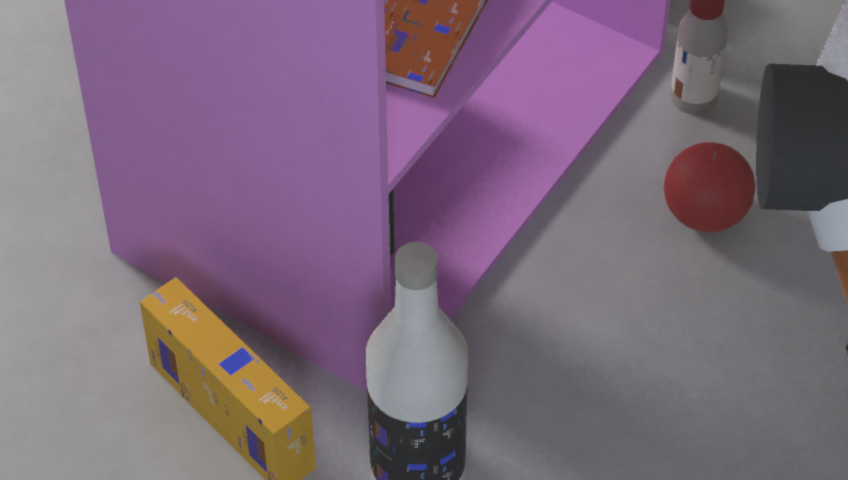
The box near (228, 384) is at a depth of 1.7 metres.
By my estimate, the bottle near (699, 57) is 2.0 metres from the camera.
For the spot at pixel (58, 123) versus the spot at pixel (379, 170), the deeper object is the spot at pixel (58, 123).
